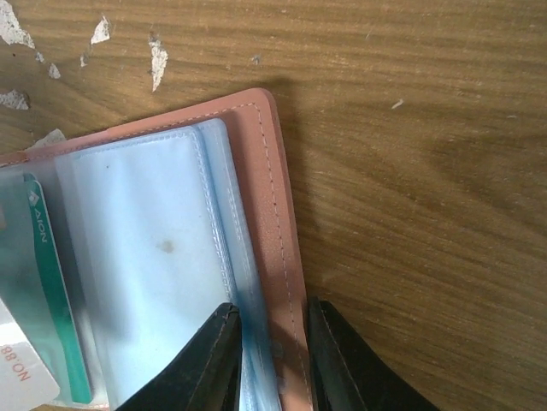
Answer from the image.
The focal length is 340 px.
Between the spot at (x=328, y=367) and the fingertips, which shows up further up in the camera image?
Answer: The fingertips are further up in the camera image.
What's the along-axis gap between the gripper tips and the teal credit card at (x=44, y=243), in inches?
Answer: Still 1.1 in.
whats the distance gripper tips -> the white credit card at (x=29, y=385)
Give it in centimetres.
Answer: 7.3 cm from the fingertips.
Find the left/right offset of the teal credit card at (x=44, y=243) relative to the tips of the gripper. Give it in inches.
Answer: Something like 3.2 in to the left.
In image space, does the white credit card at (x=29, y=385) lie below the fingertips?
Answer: Yes.
